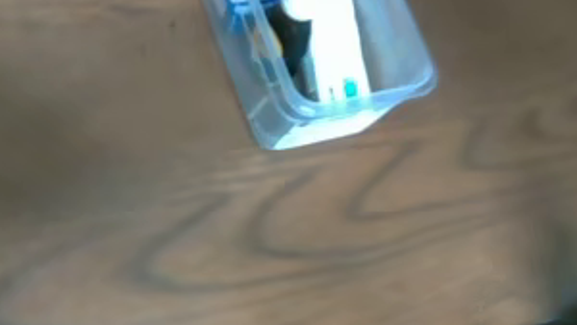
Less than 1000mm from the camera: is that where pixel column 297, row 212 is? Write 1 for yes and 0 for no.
1
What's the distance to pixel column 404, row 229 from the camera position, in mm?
549mm
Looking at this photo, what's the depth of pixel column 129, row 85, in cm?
51.2cm
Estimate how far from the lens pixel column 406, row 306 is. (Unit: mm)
520mm
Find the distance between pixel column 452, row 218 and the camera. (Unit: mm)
570mm
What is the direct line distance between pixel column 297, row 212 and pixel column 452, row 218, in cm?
14.8cm
